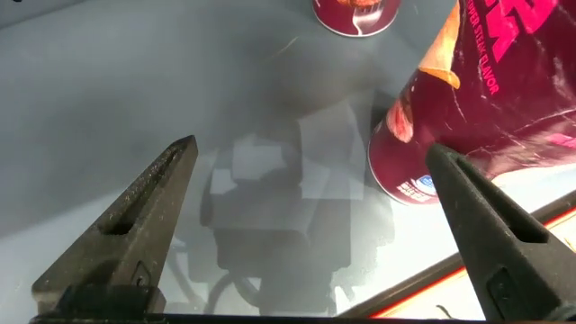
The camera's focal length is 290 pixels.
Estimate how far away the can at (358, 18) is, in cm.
23.2
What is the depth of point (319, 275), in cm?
17.2
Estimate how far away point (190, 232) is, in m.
0.178
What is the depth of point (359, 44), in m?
0.233
